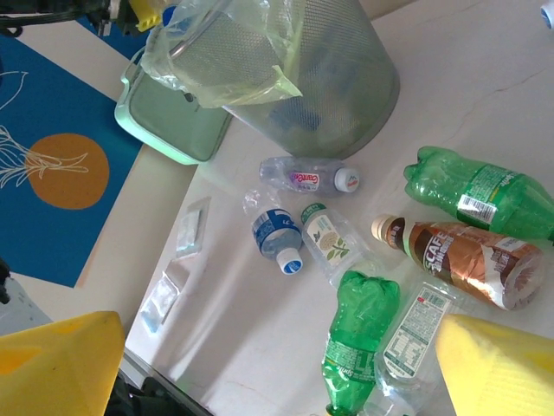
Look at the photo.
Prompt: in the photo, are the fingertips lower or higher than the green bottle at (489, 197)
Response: The fingertips are lower in the photo.

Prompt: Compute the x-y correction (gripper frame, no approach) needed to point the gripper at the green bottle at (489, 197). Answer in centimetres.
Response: Move 18.4 cm to the right and 5.2 cm down.

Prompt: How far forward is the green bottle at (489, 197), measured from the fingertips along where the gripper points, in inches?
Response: The green bottle at (489, 197) is 7.9 in ahead.

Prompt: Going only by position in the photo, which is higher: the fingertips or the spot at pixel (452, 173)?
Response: The spot at pixel (452, 173) is higher in the photo.

